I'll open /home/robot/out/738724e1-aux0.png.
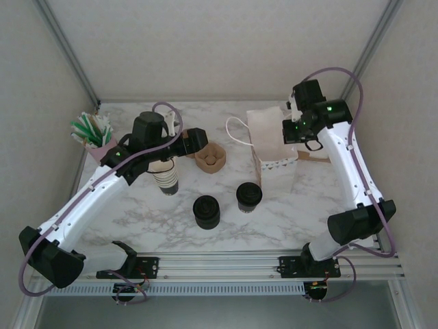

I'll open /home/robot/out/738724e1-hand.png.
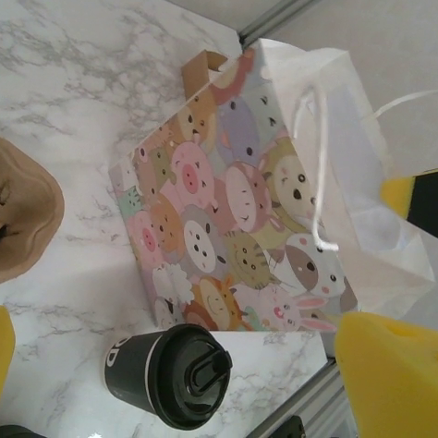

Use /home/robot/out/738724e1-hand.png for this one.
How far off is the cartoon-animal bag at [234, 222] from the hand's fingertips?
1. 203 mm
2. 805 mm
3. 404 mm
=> 1
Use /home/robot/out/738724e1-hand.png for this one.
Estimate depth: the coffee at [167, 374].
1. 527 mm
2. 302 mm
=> 2
